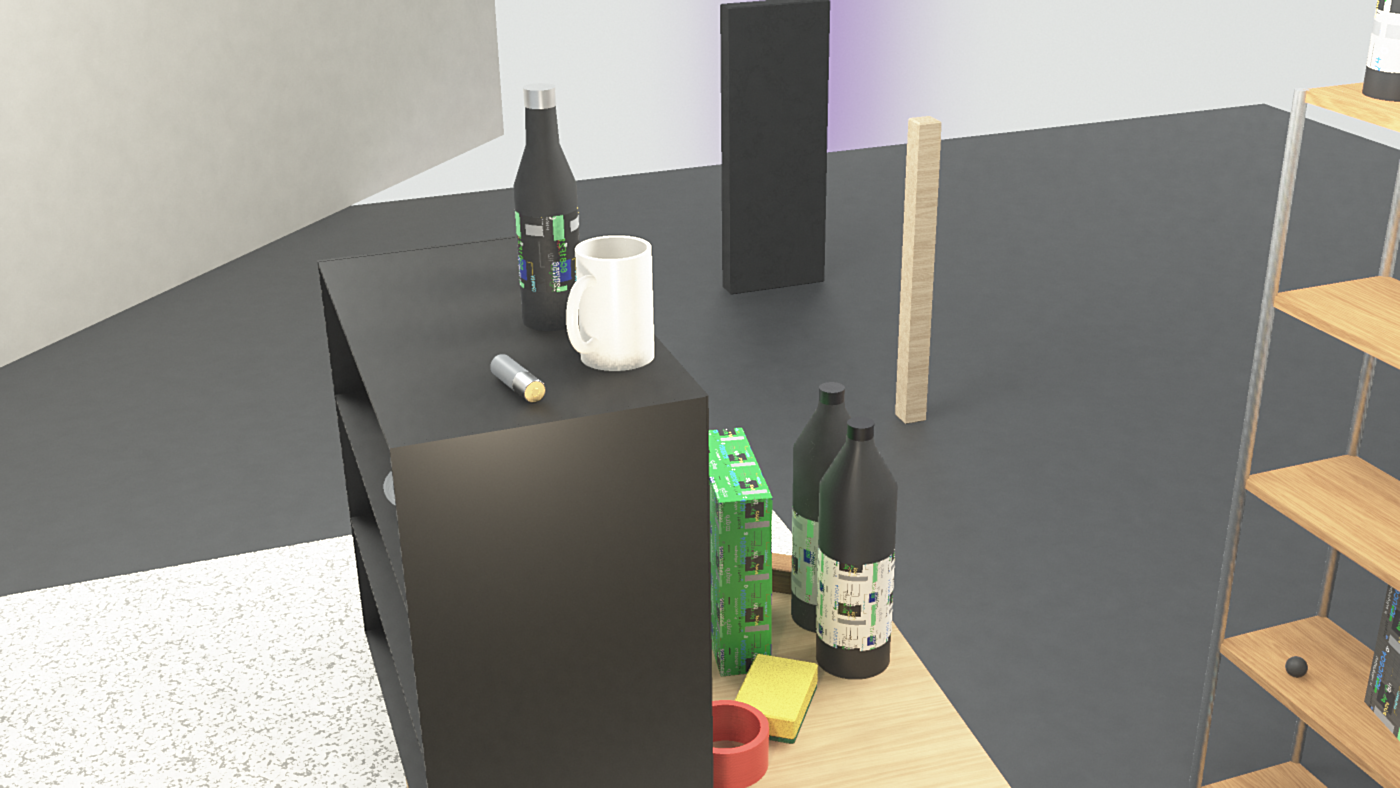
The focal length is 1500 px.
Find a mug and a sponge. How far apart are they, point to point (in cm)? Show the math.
Mug: at (612, 303), depth ≈ 134.0 cm
Sponge: at (780, 693), depth ≈ 167.3 cm
Offset in the image plane ≈ 44.6 cm
Depth offset = 167.3 - 134.0 = 33.3 cm
Distance = √(offset in the image plane² + depth offset²) = √(44.6² + 33.3²) = 55.7 cm
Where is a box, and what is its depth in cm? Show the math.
Pixel: (739, 553)
Edge pixels: (739, 428), (742, 673)
Apparent size = √((742 - 739)² + (673 - 428)²) = 245 px
Physical size ≈ 28.9 cm
Distance = focal length × physical size / apparent size = 1500 × 28.9 / 245 = 176.9 cm
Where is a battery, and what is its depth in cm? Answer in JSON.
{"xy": [518, 378], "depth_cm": 131.0}
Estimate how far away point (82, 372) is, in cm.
450.6
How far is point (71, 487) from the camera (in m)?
3.836
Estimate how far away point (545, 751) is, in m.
1.404
